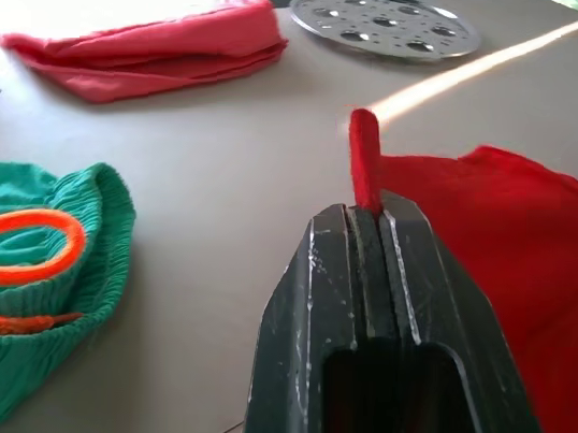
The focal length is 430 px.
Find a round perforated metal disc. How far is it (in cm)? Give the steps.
Location: (390, 25)
Edge pixels: (290, 5), (480, 42)
Size in the image = sqrt((480 - 290)^2 + (42 - 5)^2) = 194 px
Real size ≈ 20.8 cm
Depth = focal length * real size / size in the image = 430 * 20.8 / 194 = 46.1 cm
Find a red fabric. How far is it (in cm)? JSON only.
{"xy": [564, 259], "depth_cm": 18.0}
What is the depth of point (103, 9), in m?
0.35
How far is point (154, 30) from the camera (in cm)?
29.7
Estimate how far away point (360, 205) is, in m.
0.08
